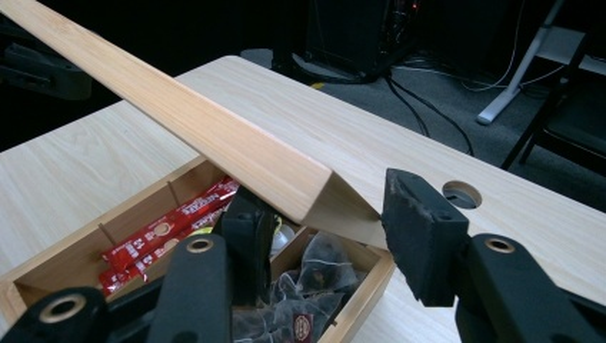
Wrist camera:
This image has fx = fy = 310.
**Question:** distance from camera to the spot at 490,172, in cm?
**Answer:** 44.0

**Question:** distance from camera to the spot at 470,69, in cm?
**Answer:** 163.3

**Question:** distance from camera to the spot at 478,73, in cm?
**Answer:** 189.8

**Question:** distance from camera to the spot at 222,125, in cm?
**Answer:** 8.7

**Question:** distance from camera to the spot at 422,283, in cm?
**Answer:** 7.5

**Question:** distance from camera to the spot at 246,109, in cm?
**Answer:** 53.7

